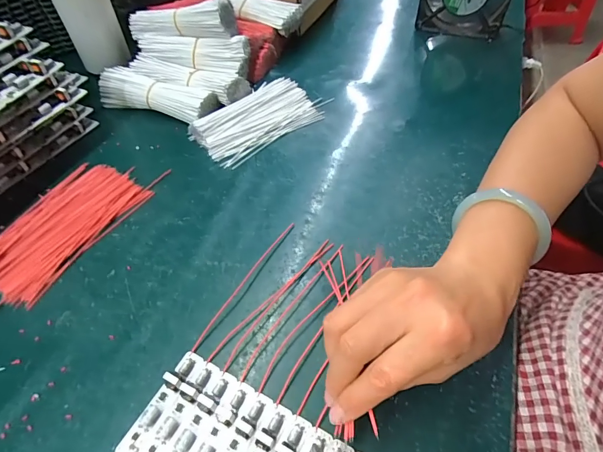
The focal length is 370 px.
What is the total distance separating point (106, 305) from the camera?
0.30 metres

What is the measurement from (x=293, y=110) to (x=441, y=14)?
0.29m

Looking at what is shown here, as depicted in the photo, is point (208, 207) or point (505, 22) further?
point (505, 22)

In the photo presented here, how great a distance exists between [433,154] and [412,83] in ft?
0.47

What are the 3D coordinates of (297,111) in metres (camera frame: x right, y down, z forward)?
(-0.005, -0.140, 0.455)

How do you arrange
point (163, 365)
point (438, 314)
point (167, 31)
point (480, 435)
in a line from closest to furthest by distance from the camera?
1. point (438, 314)
2. point (480, 435)
3. point (163, 365)
4. point (167, 31)

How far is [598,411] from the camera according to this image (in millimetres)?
247

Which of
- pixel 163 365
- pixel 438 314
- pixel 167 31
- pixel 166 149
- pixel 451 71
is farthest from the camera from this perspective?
pixel 451 71

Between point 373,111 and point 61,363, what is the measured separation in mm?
388

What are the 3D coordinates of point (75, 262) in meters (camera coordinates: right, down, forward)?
(-0.197, 0.032, 0.325)

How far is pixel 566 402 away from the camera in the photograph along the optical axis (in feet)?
0.88

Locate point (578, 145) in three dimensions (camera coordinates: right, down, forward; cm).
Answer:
(22.2, -6.4, 29.8)

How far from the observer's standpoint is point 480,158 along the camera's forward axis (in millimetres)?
393

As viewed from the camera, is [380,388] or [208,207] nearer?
[380,388]

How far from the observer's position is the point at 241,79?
0.46m

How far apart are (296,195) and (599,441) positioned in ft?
0.96

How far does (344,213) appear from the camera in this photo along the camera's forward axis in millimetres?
355

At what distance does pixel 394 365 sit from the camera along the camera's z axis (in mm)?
201

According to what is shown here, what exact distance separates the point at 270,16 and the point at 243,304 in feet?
1.34

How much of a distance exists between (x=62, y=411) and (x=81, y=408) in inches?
0.46

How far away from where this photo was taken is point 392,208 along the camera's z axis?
36.1 centimetres

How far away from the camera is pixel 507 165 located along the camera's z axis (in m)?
0.32

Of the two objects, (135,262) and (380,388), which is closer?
(380,388)
